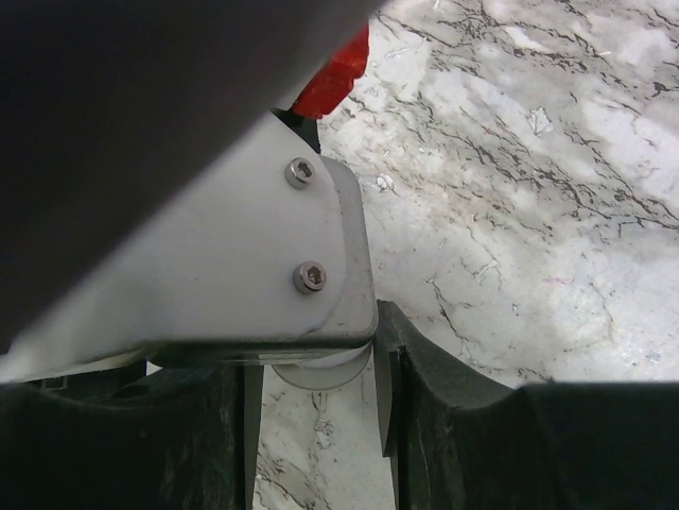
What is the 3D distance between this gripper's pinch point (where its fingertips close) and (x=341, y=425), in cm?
6.8

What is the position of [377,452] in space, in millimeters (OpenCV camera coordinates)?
(15, 84, 180)

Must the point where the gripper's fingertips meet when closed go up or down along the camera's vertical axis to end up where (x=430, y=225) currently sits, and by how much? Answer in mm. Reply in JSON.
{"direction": "up", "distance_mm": 32}

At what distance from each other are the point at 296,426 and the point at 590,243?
14.8 centimetres

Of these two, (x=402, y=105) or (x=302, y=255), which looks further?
(x=402, y=105)

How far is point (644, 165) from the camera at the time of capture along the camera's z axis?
0.158m

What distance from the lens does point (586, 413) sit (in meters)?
0.034

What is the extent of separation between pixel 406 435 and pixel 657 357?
13.0cm

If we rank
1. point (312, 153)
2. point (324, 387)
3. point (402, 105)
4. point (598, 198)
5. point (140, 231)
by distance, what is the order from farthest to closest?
point (402, 105) → point (598, 198) → point (324, 387) → point (312, 153) → point (140, 231)

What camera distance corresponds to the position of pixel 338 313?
0.078 metres

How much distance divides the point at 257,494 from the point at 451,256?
0.468 ft

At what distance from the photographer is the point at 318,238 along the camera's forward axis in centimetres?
7.5

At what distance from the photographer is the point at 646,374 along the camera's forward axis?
15.2cm

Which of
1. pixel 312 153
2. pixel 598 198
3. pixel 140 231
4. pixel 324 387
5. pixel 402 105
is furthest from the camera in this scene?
pixel 402 105

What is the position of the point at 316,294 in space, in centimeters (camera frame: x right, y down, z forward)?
(-0.4, 0.6, 7.2)

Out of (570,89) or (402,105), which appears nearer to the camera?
(570,89)

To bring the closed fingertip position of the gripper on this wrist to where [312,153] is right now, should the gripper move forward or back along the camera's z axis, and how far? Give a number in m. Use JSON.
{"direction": "back", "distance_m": 0.068}

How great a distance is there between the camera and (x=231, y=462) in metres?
0.082

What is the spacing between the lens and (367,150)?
193 mm

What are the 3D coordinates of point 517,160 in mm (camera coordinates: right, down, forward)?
(73, -40, 172)

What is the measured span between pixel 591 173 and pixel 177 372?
163mm

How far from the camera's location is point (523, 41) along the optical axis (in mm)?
176

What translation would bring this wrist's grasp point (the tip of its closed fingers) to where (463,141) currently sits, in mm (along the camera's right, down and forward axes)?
(59, -68, 31)

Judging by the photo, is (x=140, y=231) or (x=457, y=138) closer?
(x=140, y=231)

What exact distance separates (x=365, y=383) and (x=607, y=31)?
0.176 meters

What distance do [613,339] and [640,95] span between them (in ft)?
0.311

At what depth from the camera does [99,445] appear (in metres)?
0.042
